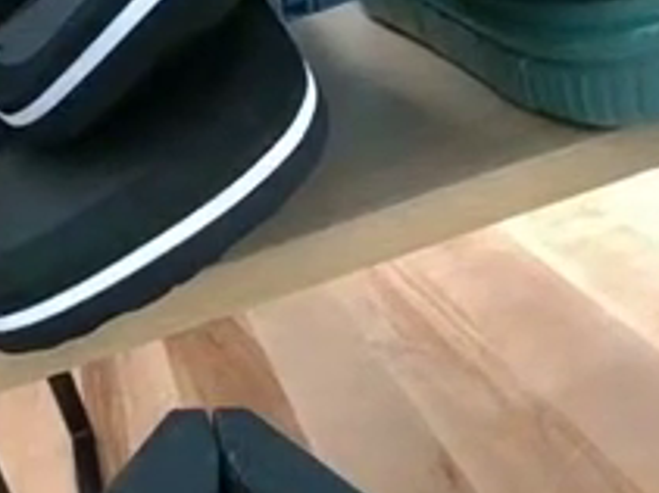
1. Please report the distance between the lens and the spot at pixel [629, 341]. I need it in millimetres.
434 millimetres.
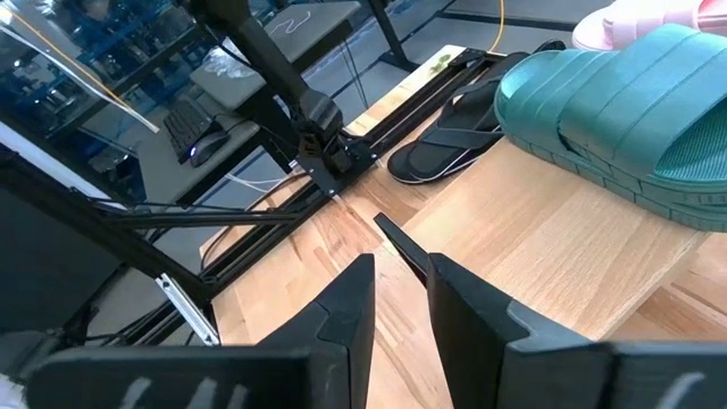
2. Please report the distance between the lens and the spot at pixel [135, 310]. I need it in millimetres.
2434 millimetres.
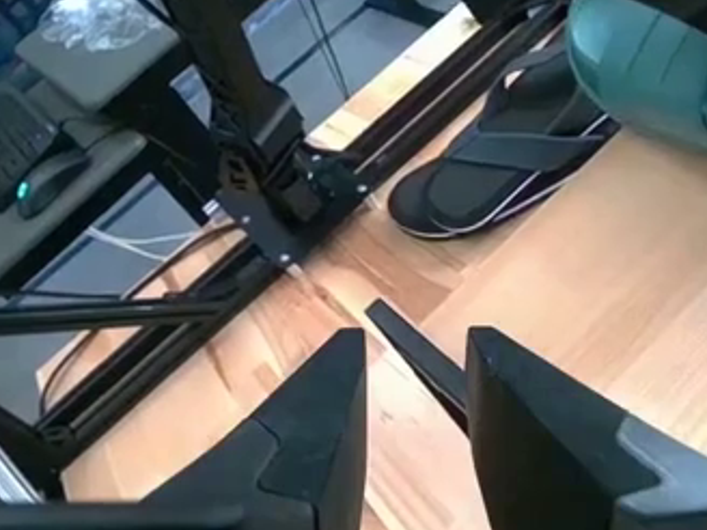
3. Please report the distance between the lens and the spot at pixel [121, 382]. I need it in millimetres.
732 millimetres.
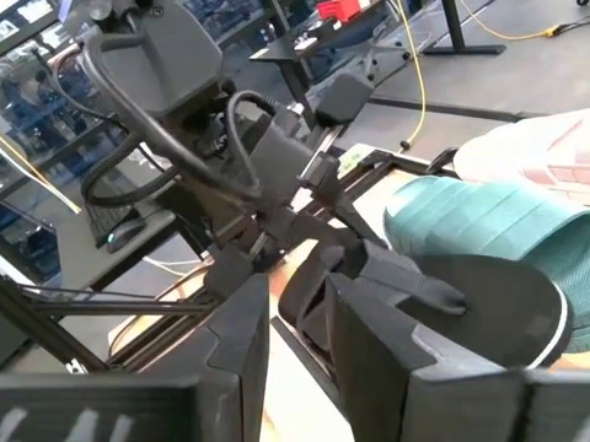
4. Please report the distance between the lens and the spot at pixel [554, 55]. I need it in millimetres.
2647 millimetres.
